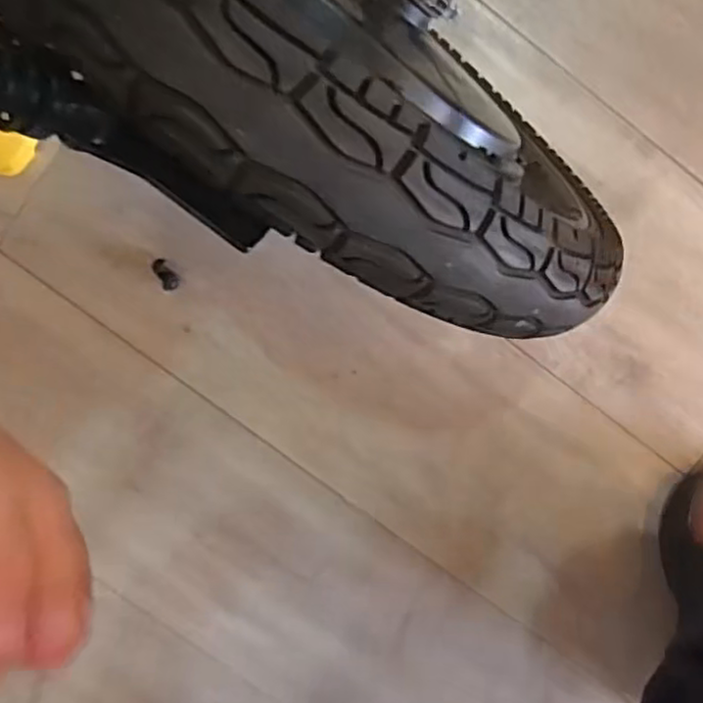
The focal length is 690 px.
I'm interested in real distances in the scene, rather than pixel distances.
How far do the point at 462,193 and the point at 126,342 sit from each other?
18.09 inches

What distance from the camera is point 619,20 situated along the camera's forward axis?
51.5cm

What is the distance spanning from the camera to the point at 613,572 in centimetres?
60.3

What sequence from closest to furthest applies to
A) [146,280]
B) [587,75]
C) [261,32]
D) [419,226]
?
1. [261,32]
2. [419,226]
3. [587,75]
4. [146,280]

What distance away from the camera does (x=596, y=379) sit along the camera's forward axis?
574 mm

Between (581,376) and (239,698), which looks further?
(239,698)

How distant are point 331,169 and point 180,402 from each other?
0.45 metres

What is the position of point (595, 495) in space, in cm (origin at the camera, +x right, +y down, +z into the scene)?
(21.9, 13.0, 59.4)

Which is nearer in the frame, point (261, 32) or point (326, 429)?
point (261, 32)

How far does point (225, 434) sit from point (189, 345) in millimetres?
85

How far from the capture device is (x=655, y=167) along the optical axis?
1.744 ft

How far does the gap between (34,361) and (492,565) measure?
1.448 feet

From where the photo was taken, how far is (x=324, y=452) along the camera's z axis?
2.048 feet

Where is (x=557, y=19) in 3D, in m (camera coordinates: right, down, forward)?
(0.164, -0.264, 0.525)

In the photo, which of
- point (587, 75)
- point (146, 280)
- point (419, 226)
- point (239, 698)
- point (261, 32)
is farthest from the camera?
point (239, 698)

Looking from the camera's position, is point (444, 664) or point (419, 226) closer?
point (419, 226)

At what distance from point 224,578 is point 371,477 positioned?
0.570ft

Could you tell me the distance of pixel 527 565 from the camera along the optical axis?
61.4 cm

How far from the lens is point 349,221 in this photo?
0.23 meters

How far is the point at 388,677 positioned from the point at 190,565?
0.695 feet

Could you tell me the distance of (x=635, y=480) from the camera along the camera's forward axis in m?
0.58

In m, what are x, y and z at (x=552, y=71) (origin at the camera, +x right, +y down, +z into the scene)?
(0.162, -0.225, 0.533)

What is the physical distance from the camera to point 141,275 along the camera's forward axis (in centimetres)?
61.1
